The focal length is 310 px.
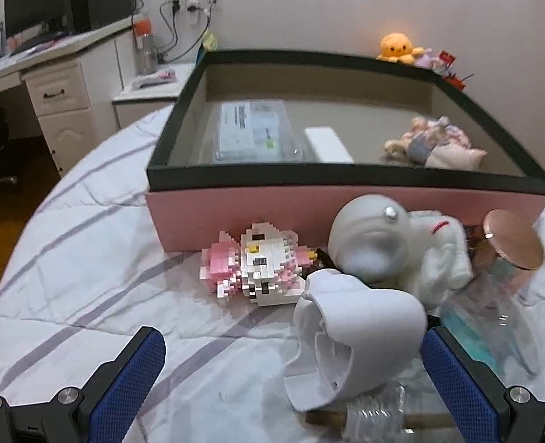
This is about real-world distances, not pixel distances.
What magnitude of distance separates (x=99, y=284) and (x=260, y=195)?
10.4 cm

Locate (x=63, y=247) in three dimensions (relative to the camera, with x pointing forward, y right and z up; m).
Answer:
(0.172, -0.139, -0.015)

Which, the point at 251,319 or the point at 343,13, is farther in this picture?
the point at 343,13

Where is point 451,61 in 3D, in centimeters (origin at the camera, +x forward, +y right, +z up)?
(108.7, 78.2, 73.1)

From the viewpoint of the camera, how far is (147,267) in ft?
0.545

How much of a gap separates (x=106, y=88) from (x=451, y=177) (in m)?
1.207

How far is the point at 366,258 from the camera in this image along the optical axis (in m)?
0.136

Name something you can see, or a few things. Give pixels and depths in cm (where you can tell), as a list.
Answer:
- grey round toy (369,236): 13.3 cm
- small doll (434,145): 21.1 cm
- rose-gold canister (513,241): 13.0 cm
- white block (327,143): 18.9 cm
- clear plastic case (256,130)

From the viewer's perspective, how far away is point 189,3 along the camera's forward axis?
42.05 inches

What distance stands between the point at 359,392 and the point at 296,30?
4.500 ft

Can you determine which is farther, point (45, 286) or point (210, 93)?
point (210, 93)

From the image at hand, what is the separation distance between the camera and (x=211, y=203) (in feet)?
0.512

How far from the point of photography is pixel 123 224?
0.189 m

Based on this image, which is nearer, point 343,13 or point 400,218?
point 400,218

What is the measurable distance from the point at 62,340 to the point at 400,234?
0.178 metres

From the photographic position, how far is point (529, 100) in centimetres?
114.0

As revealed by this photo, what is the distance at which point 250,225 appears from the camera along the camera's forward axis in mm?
168

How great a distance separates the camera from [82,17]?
0.823 metres
